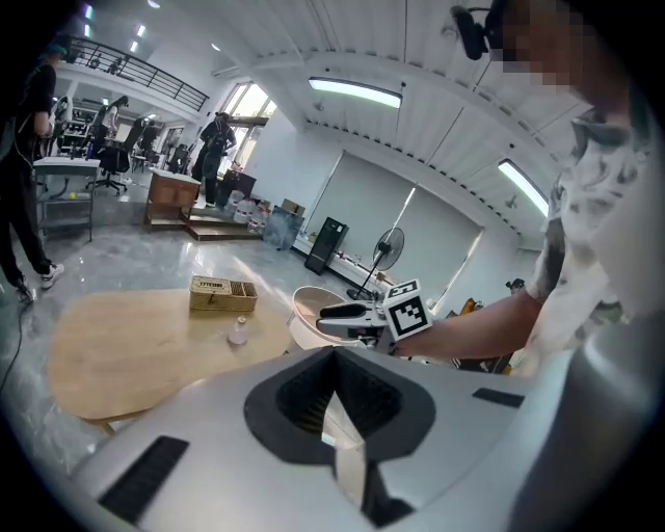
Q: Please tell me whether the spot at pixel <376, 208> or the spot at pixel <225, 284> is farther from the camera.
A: The spot at pixel <376, 208>.
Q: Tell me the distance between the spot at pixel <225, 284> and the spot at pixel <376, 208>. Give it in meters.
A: Roughly 3.4 m.
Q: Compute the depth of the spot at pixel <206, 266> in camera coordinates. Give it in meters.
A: Roughly 1.6 m.
